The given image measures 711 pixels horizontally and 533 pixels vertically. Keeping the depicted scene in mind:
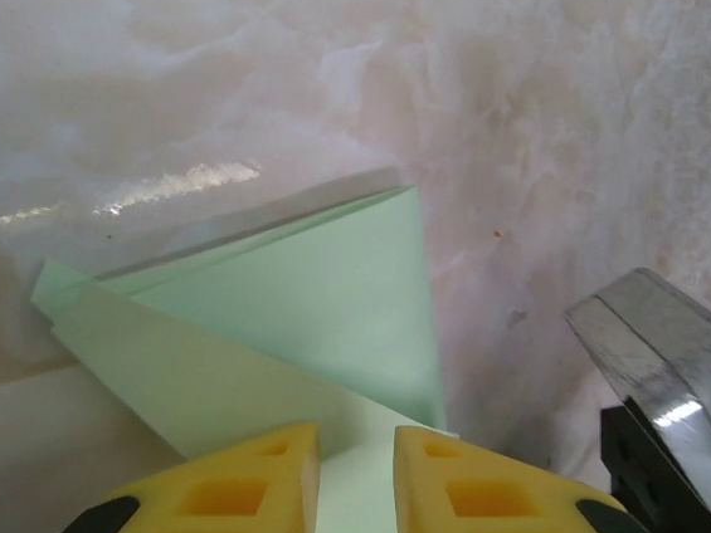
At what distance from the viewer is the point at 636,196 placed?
249 mm

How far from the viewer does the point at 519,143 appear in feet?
0.55

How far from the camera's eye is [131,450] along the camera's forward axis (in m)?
0.09

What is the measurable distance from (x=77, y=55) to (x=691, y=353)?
118 mm

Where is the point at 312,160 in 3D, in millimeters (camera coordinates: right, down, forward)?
(-9, -23, 108)

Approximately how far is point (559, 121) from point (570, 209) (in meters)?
0.04

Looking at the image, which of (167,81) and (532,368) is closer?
(167,81)

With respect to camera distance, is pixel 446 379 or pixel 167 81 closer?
pixel 167 81

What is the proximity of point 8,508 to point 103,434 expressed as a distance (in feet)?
0.05

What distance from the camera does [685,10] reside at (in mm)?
287

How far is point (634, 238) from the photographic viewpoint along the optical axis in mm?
252

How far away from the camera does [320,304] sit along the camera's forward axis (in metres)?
0.11

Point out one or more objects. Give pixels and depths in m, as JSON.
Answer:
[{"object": "paper", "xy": [301, 303], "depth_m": 0.104}]

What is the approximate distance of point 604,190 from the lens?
0.22m

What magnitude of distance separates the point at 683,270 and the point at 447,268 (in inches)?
10.16

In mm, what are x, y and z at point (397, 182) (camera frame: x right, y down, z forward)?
(11, -21, 127)

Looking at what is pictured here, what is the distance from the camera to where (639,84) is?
0.799 feet

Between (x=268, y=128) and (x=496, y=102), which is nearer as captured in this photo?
(x=268, y=128)
